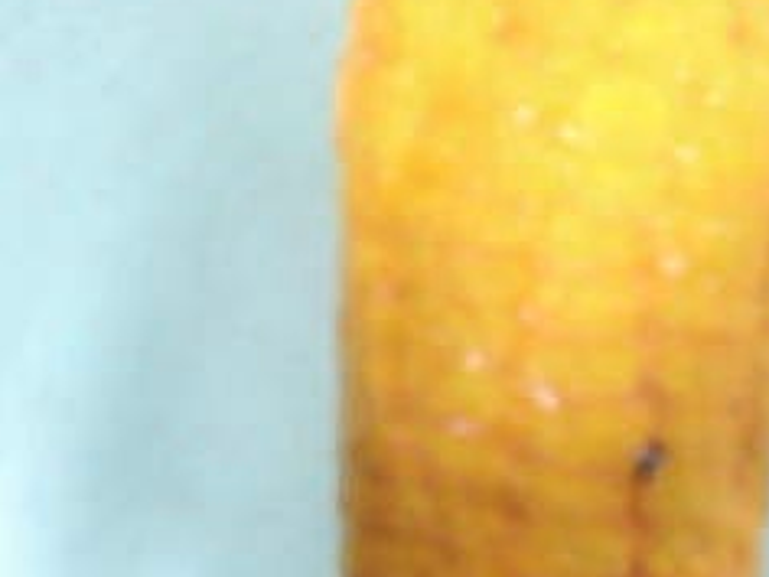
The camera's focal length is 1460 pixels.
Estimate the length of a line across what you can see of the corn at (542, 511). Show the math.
True size ≈ 3.0 cm
Edge pixels: (342, 511), (766, 512)
Size in pixels = √((766 − 342)² + (512 − 511)²) = 424 px
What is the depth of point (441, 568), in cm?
9.7
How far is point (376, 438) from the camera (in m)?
0.098
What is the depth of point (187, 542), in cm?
15.0
